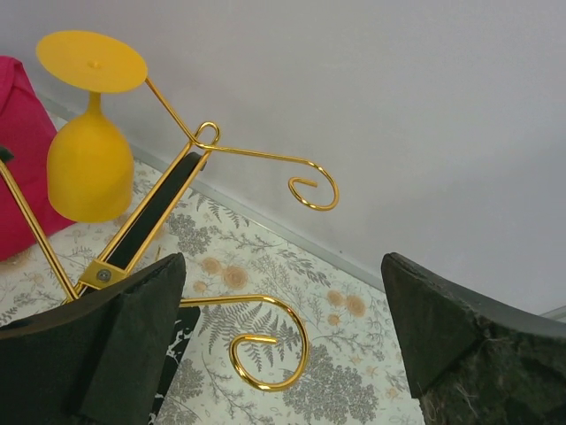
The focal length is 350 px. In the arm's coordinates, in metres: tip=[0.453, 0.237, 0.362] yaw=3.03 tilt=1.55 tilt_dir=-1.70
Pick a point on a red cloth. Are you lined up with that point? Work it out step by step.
Red cloth: pixel (28, 132)
Spot straight below the gripper: (172, 404)
Error right in the picture ≈ -0.237 m
Error up in the picture ≈ 0.260 m
Picture right, in the arm's axes = (cos(yaw), sin(yaw)) = (cos(3.03), sin(3.03)) = (-0.994, 0.111)
Picture up, in the arm's axes = (-sin(yaw), cos(yaw)) = (-0.111, -0.994)
Move = error right * picture right + error up * picture up = -0.237 * (-0.994, 0.111) + 0.260 * (-0.111, -0.994) = (0.207, -0.285) m
Target = tip + move = (0.453, 0.237) + (0.207, -0.285) = (0.660, -0.048) m
Distance to move = sqrt(0.207^2 + (-0.285)^2) = 0.352 m
Lined up (within 0.02 m)? 0.352 >= 0.02, so no
